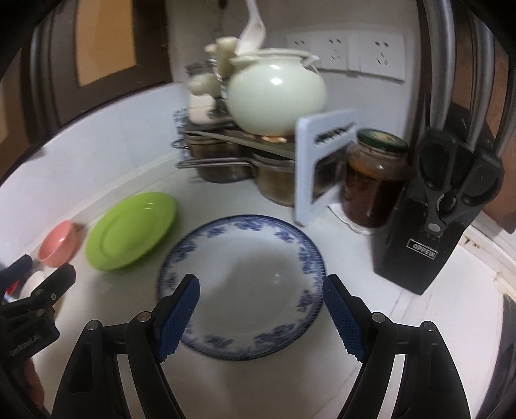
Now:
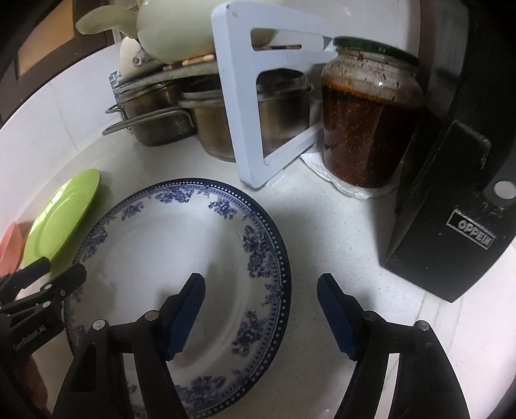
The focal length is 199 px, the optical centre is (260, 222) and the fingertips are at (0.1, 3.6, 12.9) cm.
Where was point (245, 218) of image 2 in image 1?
[299, 243]
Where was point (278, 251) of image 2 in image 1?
[321, 266]
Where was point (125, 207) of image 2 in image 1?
[210, 229]
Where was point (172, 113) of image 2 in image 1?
[240, 163]
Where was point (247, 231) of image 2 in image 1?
[300, 251]
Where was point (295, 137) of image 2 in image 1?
[327, 192]
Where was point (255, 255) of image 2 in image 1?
[306, 265]
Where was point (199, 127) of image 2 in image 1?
[259, 178]
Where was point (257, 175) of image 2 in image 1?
[306, 218]
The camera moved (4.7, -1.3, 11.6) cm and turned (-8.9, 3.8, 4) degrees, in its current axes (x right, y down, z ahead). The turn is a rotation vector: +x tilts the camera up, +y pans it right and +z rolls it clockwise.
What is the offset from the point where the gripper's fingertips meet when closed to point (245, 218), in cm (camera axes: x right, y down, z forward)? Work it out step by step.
Same point in image 1: (299, 243)
Lens distortion: small
With the camera's turn undone = (299, 243) rotated by (8.9, -3.8, -4) degrees = (286, 210)
Shift in x = 286 - 245 = 41 px
Pixels from centre = 286 - 260 = 26 px
Depth = (focal length * move right - pixels from centre * move ahead) / shift = (199 * 4.7 - 26 * 11.6) / 41 = (935.3 - 301.6) / 41 = 633.7 / 41 = 15.5 cm
Right of the camera = (x - centre x) * depth / focal length = (245 - 260) * 15.5 / 199 = -1.2 cm
Down from the camera = (y - centre y) * depth / focal length = (218 - 222) * 15.5 / 199 = -0.3 cm
Offset = (right, down, depth) - fingertips = (-1.2, -0.3, 15.5) - (0.1, 3.6, 12.9) = (-1.3, -3.9, 2.6) cm
Between the fingers? no
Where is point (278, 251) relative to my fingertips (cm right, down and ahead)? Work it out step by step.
Same point in image 1: (321, 266)
Lens distortion: too large to triangulate
Estimated depth: about 13.5 cm
Right of the camera = (x - centre x) * depth / focal length = (278 - 260) * 13.5 / 199 = 1.2 cm
Down from the camera = (y - centre y) * depth / focal length = (251 - 222) * 13.5 / 199 = 2.0 cm
Offset = (right, down, depth) - fingertips = (1.2, 2.0, 13.5) - (0.1, 3.6, 12.9) = (1.1, -1.6, 0.6) cm
Between the fingers? maybe
